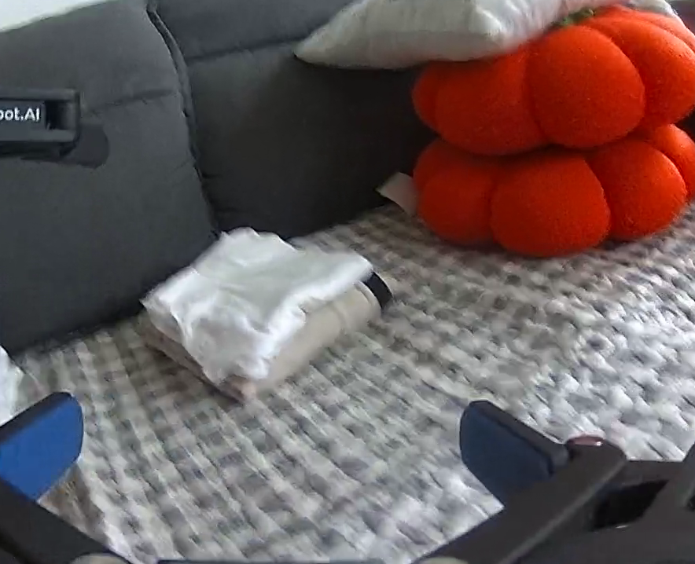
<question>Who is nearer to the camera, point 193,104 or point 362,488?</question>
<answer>point 362,488</answer>
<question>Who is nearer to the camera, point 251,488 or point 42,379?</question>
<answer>point 251,488</answer>
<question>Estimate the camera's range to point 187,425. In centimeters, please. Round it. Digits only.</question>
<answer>47</answer>
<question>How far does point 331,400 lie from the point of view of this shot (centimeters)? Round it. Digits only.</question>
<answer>47</answer>
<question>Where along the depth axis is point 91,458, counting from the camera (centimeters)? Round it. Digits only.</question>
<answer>43</answer>
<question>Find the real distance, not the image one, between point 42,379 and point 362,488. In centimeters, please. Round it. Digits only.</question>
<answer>40</answer>
